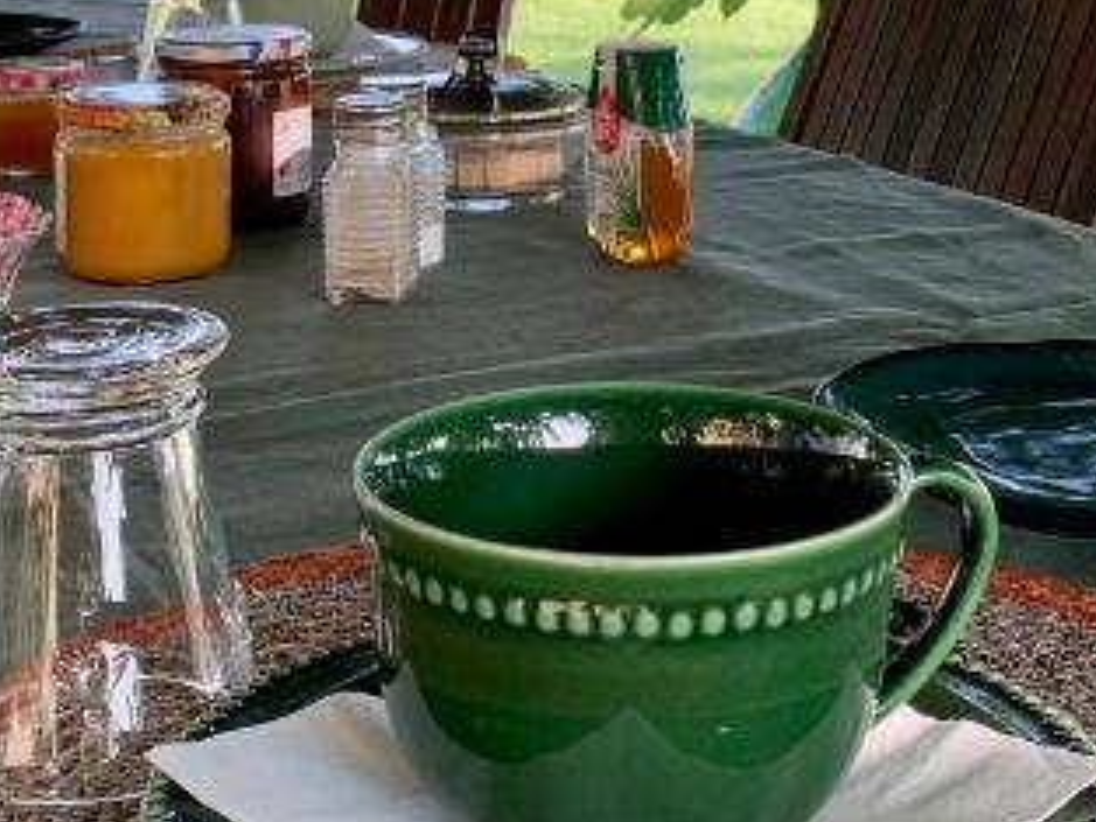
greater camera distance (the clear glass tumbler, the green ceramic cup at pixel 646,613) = The clear glass tumbler
